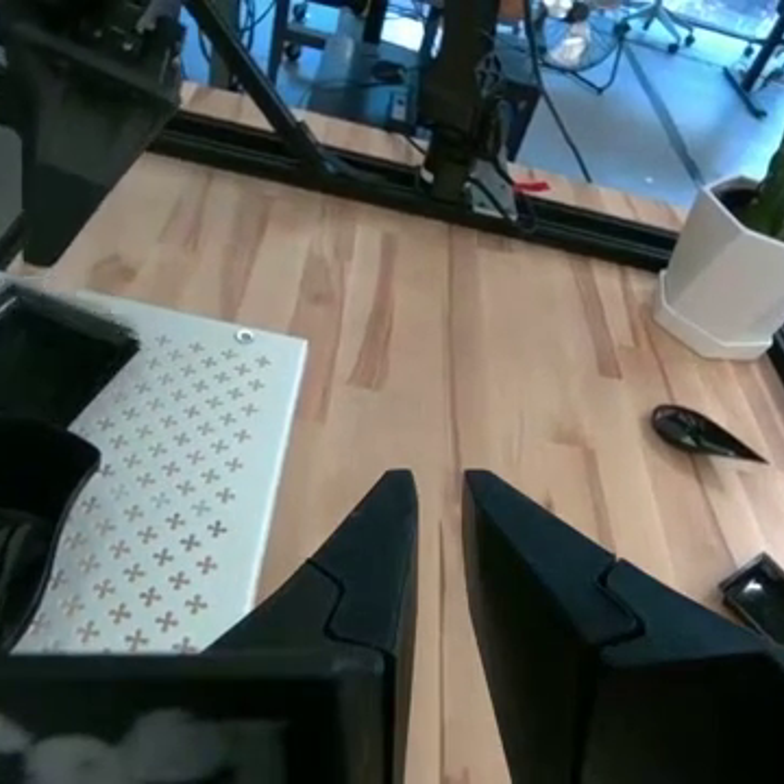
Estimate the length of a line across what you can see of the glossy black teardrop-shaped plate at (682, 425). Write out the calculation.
Actual size: about 9.8 cm
Edges: (653, 416), (766, 461)
Size in pixels = sqrt((766 - 653)^2 + (461 - 416)^2) = 122 px
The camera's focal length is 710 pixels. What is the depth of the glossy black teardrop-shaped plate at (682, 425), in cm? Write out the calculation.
Depth = focal length * actual size / size in pixels = 710 * 9.8 / 122 = 57.0 cm
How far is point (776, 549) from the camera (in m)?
0.547
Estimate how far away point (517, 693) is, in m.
0.081
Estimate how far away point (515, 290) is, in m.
0.720
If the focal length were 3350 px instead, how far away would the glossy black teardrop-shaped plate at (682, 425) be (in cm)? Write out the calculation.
Depth = focal length * actual size / size in pixels = 3350 * 9.8 / 122 = 269.1 cm
